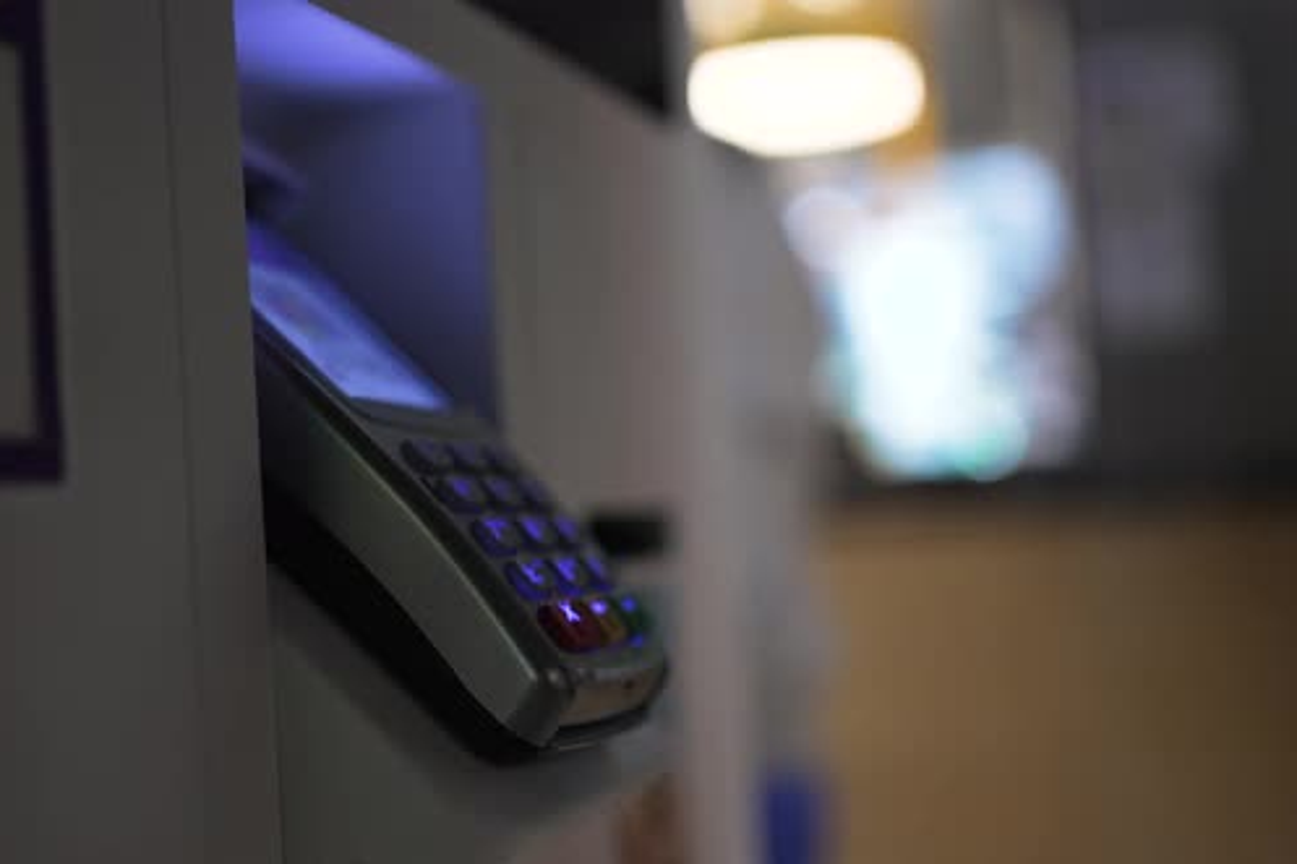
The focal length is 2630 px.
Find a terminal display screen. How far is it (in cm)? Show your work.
Position in the image: (335, 332)
Edges: (251, 259), (442, 411)
Size in the image = sqrt((442 - 251)**2 + (411 - 259)**2) = 244 px
Physical size ~ 5.7 cm
Distance from the camera = focal length * physical size / size in the image = 2630 * 5.7 / 244 = 61.4 cm
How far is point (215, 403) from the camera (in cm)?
56.2
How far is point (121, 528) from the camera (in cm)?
54.6
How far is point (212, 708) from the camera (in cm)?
56.1
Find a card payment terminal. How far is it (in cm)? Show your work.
Position in the image: (431, 533)
Edges: (249, 231), (598, 737)
Size in the image = sqrt((598 - 249)**2 + (737 - 231)**2) = 615 px
Physical size ~ 13.6 cm
Distance from the camera = focal length * physical size / size in the image = 2630 * 13.6 / 615 = 58.2 cm
